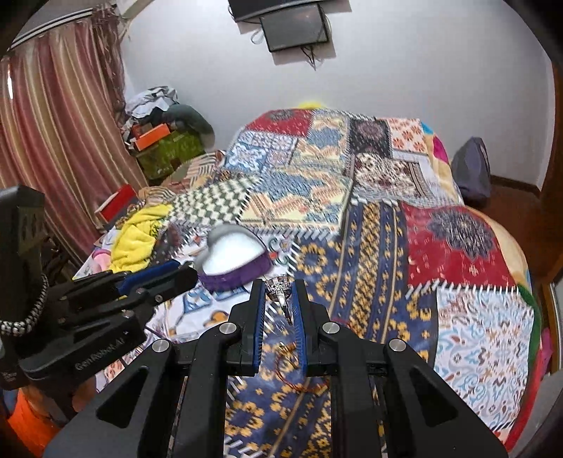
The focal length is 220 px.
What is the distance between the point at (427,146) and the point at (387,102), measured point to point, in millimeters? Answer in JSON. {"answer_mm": 817}
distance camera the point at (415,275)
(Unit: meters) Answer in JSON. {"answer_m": 0.201}
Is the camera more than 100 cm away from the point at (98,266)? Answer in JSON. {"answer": false}
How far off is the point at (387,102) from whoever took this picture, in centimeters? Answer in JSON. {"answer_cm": 109.2}
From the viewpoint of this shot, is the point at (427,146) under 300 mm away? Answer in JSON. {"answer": false}
